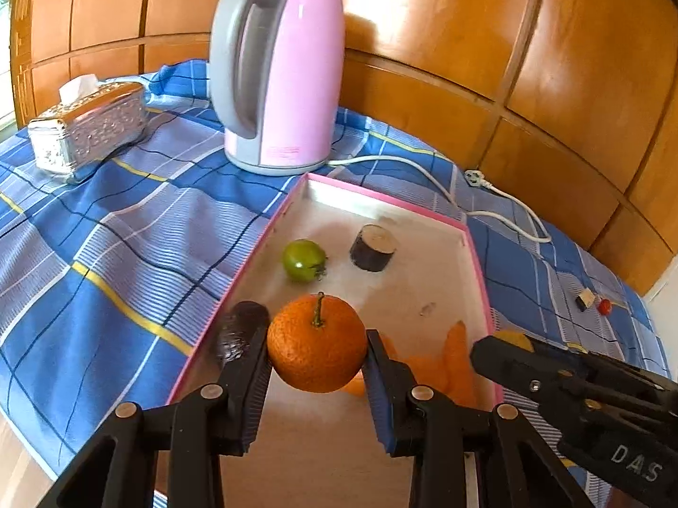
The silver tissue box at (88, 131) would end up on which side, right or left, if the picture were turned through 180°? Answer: right
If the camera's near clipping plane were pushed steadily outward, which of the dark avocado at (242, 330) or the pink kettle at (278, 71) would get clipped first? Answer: the dark avocado
